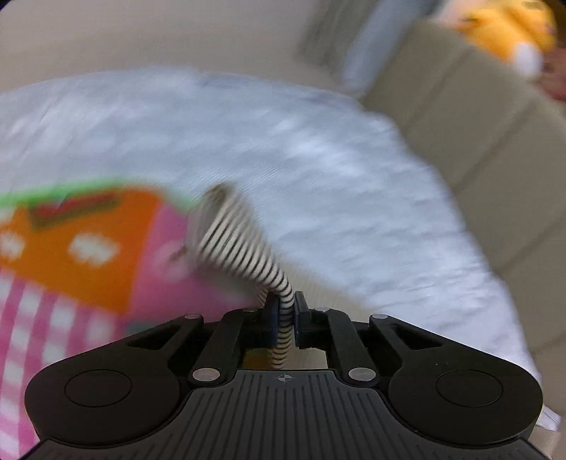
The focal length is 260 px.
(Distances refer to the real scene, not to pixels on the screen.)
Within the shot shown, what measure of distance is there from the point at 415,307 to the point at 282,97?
1.247 feet

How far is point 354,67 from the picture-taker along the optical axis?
99.7 centimetres

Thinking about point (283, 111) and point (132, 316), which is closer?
point (132, 316)

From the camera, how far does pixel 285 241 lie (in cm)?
23.7

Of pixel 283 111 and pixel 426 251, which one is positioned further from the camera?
pixel 283 111

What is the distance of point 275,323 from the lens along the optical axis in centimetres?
10.1

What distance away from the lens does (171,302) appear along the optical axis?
6.46 inches

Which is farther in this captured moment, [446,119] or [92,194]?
[446,119]

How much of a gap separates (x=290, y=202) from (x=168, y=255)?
0.136m

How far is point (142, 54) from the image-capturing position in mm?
777

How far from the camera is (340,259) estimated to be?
250mm

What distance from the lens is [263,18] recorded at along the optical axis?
87.3 cm

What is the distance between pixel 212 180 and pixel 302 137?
16.1 centimetres

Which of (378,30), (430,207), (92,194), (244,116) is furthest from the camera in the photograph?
(378,30)

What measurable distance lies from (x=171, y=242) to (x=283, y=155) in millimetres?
180

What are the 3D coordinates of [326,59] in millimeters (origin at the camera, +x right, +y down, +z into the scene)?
(203, -838, 1059)

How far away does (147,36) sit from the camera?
2.407 ft

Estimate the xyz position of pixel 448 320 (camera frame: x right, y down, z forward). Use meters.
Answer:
(0.197, 0.102, 0.261)

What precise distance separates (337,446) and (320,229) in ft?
0.761

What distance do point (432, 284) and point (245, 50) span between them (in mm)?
1181

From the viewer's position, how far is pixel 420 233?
0.332 meters

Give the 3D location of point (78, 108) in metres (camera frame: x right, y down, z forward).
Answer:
(-0.268, -0.165, 0.238)

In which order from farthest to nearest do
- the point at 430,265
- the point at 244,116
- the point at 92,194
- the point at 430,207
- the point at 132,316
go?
the point at 430,207 → the point at 244,116 → the point at 430,265 → the point at 92,194 → the point at 132,316
